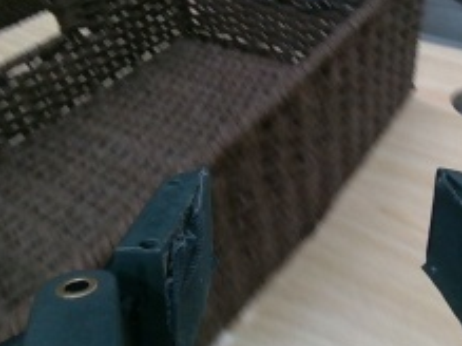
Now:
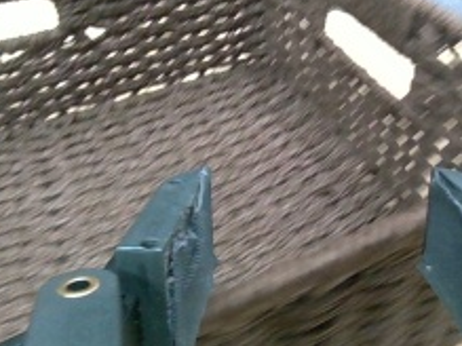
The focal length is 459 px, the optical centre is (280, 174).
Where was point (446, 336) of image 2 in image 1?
hidden
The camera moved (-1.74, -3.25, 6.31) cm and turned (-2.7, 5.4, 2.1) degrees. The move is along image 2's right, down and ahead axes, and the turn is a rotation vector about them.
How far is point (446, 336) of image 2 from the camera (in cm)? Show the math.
Same point in image 1: hidden, so can't triangulate
Estimated depth ≈ 20.7 cm
